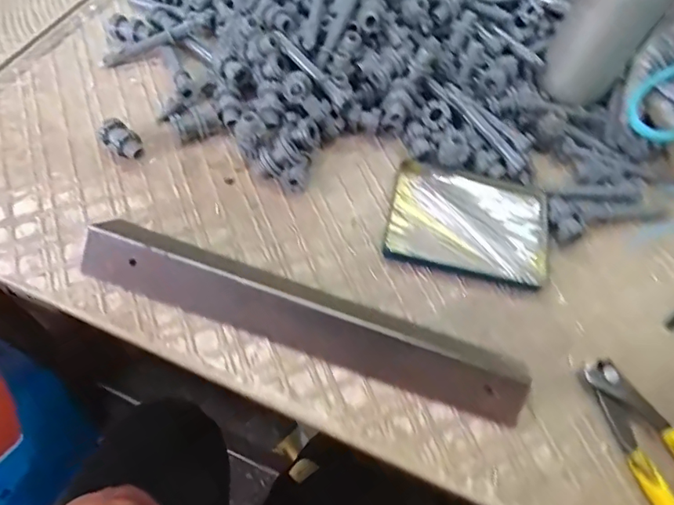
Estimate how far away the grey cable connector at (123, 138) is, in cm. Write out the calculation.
Edges: (101, 124), (140, 156)
Actual span ≈ 4.1 cm
Span in pixels = sqrt((140 - 101)^2 + (156 - 124)^2) = 50 px
Focal length ≈ 490 px
Depth = focal length * actual span / span in pixels = 490 * 4.1 / 50 = 40.2 cm
